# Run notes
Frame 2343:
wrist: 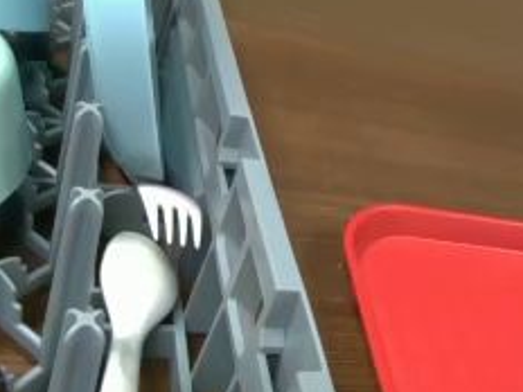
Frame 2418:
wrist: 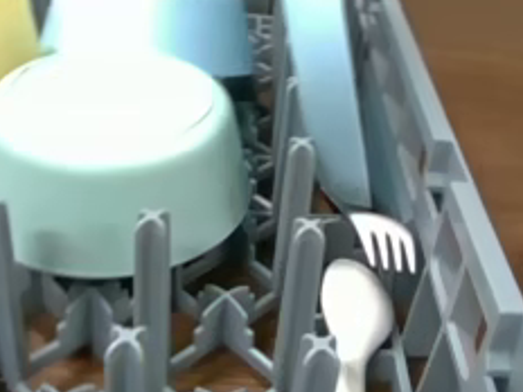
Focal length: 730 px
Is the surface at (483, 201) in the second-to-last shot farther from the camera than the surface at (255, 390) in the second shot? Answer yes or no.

yes

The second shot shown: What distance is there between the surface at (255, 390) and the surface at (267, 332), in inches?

approx. 1.1 inches

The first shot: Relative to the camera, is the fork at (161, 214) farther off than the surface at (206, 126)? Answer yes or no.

no

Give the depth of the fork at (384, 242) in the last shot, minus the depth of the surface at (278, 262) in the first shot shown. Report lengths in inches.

2.0 inches

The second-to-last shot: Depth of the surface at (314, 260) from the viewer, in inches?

approx. 15.6 inches

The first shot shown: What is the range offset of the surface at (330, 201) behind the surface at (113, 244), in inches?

approx. 5.3 inches

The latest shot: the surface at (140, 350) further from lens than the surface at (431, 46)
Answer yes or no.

no

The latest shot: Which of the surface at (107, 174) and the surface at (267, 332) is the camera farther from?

the surface at (267, 332)

